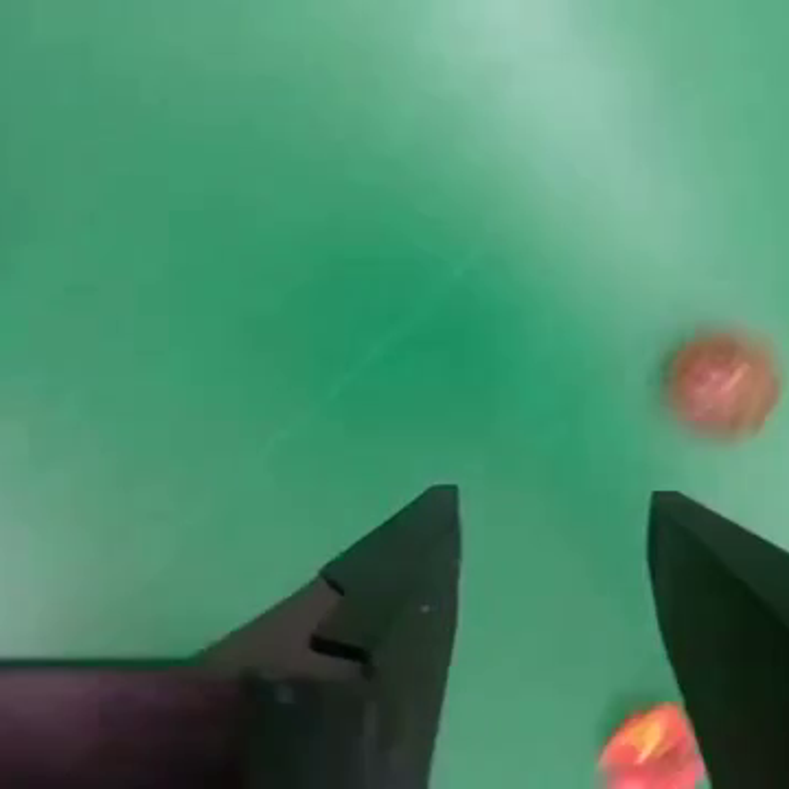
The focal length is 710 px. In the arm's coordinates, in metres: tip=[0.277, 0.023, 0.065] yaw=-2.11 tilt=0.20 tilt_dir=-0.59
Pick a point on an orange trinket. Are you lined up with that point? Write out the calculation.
Orange trinket: at (722, 378)
Where the gripper would land: (534, 436)
Error right in the image ≈ 0.044 m
Error up in the image ≈ 0.014 m
Image right, in the arm's axes = (cos(yaw), sin(yaw)) = (cos(-2.11), sin(-2.11)) = (-0.513, -0.858)
Image up, in the arm's axes = (-sin(yaw), cos(yaw)) = (0.858, -0.513)
Move = error right · image right + error up · image up = 0.044 · (-0.513, -0.858) + 0.014 · (0.858, -0.513) = (-0.011, -0.045) m
Goal = tip + move = (0.277, 0.023) + (-0.011, -0.045) = (0.266, -0.022) m
Length of the move = √((-0.011)² + (-0.045)²) = 0.046 m
Lined up (within 0.02 m)? 0.046 ≥ 0.02, so no
